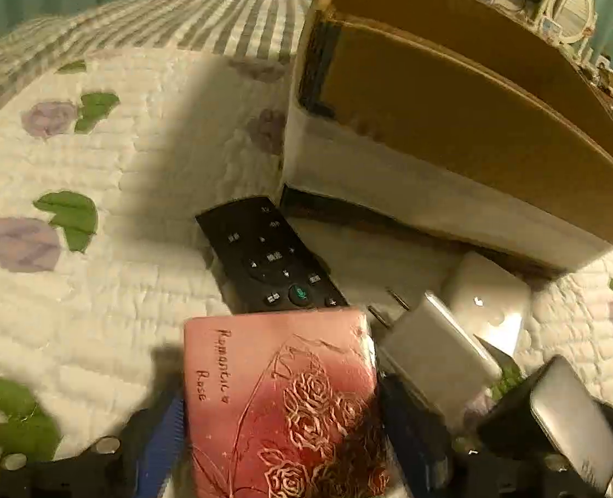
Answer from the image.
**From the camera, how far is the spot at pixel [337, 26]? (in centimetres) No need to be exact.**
8 centimetres

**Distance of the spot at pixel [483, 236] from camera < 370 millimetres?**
yes

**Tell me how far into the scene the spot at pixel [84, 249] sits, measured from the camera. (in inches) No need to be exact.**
5 inches

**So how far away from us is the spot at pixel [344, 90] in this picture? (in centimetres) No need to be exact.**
10 centimetres

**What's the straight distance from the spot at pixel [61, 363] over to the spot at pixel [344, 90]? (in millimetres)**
137 millimetres

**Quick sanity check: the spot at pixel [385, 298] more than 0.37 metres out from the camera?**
no

